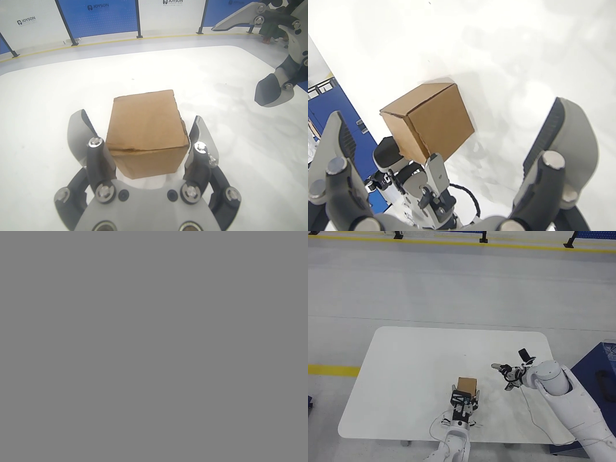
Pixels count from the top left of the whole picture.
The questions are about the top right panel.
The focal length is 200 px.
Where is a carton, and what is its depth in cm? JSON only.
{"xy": [431, 123], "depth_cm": 24.0}
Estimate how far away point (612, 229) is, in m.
0.204
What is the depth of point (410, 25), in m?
0.264
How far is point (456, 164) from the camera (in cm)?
36.6
